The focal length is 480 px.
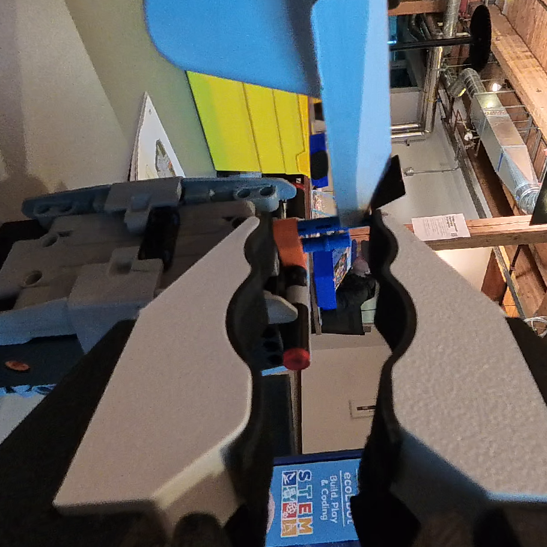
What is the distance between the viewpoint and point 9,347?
0.156 m

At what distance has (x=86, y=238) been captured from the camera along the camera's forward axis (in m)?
0.170

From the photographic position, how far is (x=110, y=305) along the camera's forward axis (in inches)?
5.47

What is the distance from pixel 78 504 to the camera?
0.221 feet

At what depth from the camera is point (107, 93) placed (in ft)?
0.952

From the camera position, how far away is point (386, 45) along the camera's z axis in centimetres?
10.6
